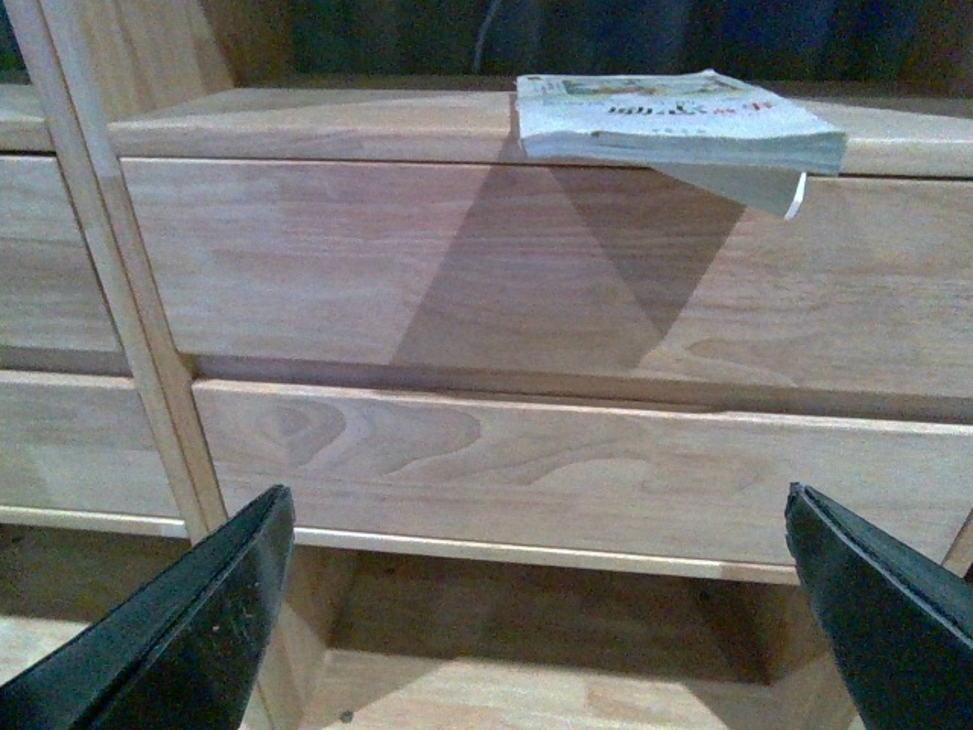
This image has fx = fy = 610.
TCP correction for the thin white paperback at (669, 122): right by 0.081m, up by 0.028m
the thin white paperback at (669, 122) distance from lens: 0.296m
